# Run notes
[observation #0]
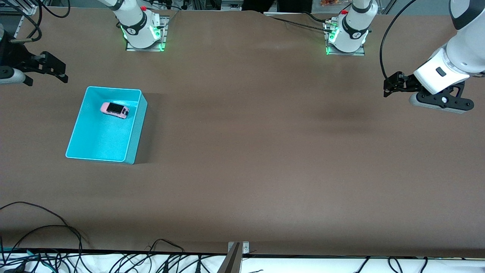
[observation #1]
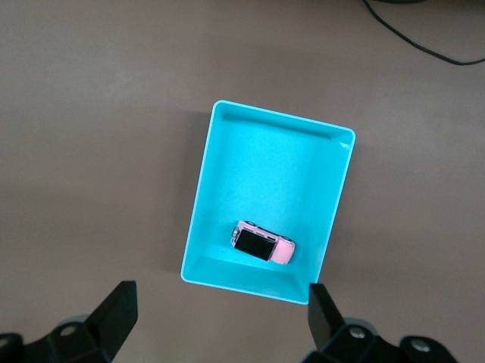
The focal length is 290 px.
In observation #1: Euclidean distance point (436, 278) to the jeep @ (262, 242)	15.3 inches
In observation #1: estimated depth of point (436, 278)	24.3 inches
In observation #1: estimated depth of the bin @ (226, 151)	22.8 inches
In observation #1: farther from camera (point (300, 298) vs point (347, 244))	point (347, 244)
